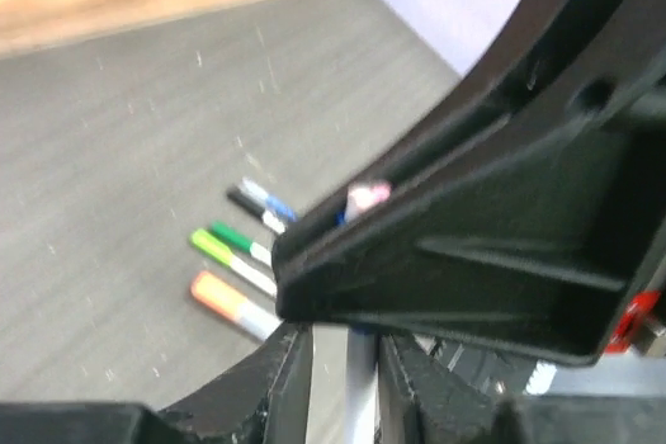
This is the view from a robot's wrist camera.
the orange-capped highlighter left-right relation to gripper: Left.
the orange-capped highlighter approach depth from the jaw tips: 0.166 m.
